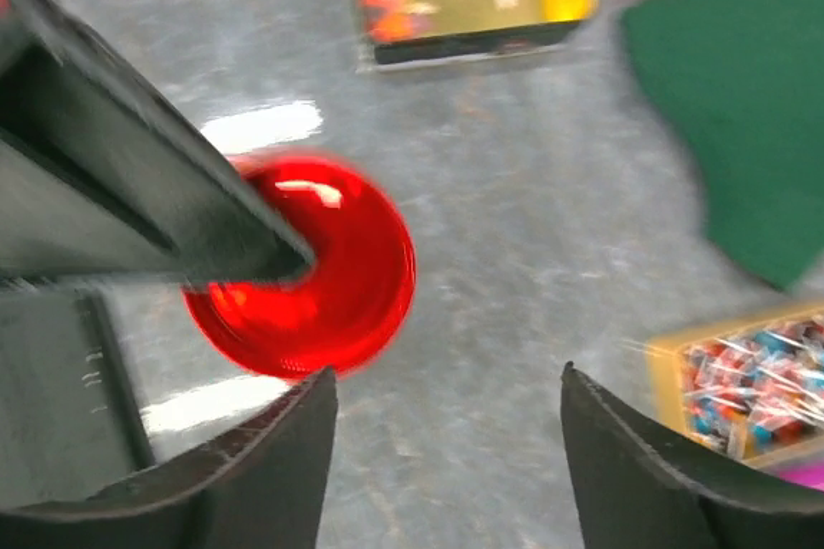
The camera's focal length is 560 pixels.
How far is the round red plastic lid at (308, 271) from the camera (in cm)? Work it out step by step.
True size ~ 6.5 cm
Edge pixels: (265, 373), (353, 169)
Apparent size = sqrt((353 - 265)**2 + (373 - 169)**2) = 222 px
Distance from the camera = focal length * true size / apparent size = 560 * 6.5 / 222 = 16.4 cm
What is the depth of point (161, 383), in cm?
42.2
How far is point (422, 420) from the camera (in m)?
0.464
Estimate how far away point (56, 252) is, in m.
0.131
